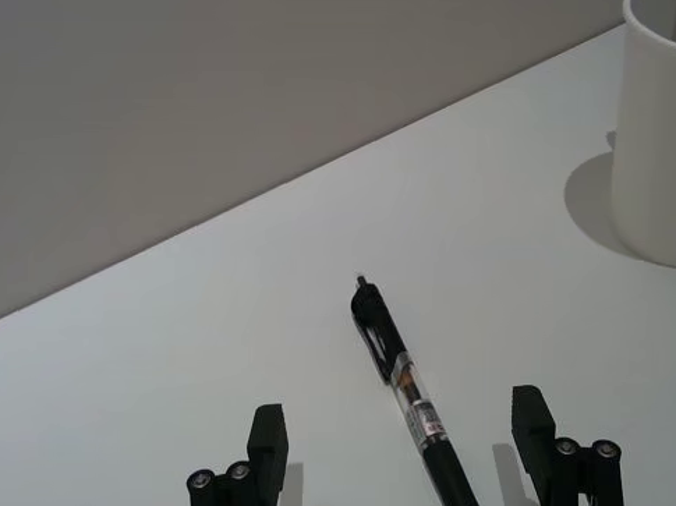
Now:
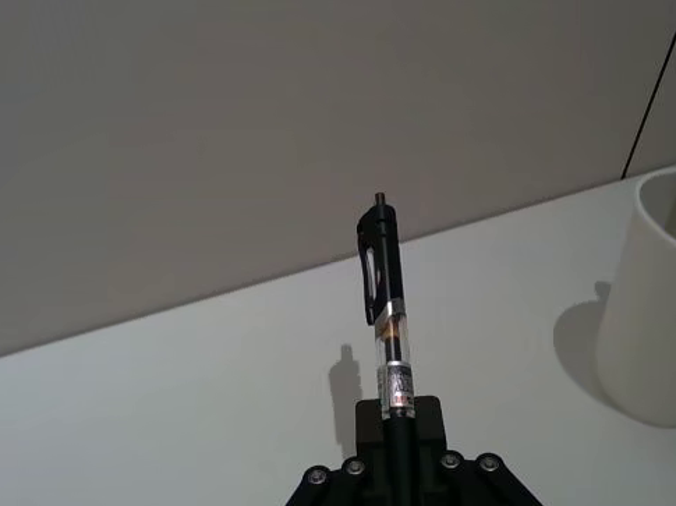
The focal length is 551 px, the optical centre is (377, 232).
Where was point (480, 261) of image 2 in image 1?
[477, 134]
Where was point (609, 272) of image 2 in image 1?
[623, 120]
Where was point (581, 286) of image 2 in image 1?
[591, 140]
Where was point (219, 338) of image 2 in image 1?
[206, 260]
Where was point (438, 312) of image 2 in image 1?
[436, 195]
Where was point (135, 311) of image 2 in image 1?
[118, 250]
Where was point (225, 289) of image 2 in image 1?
[207, 211]
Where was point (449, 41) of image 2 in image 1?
out of view
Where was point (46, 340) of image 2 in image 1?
[34, 294]
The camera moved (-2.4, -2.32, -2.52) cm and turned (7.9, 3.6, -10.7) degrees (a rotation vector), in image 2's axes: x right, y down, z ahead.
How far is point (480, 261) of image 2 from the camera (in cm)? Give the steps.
Match in image 1: (477, 134)
Lens distortion: small
Without the rotation = (477, 134) rotated by (-7.9, -3.6, 10.7) degrees = (450, 228)
Parallax in y = 228 − 261 = -33 px
Pixels from centre = 228 − 232 = -4 px
Depth = (focal length × move down − pixels from centre × move ahead) ÷ parallax = (551 × (-2.32) − (-4) × (-2.52)) ÷ (-33) = (-1278.32 − 10.08) ÷ (-33) = -1288.4 ÷ (-33) = 39.0 cm
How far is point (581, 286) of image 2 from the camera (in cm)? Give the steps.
Match in image 1: (591, 140)
Lens distortion: small
Without the rotation = (591, 140) rotated by (-7.9, -3.6, 10.7) degrees = (556, 254)
Parallax in y = 254 − 286 = -32 px
Pixels from centre = 254 − 232 = 22 px
Depth = (focal length × move down − pixels from centre × move ahead) ÷ parallax = (551 × (-2.32) − 22 × (-2.52)) ÷ (-32) = (-1278.32 − (-55.44)) ÷ (-32) = -1222.88 ÷ (-32) = 38.2 cm
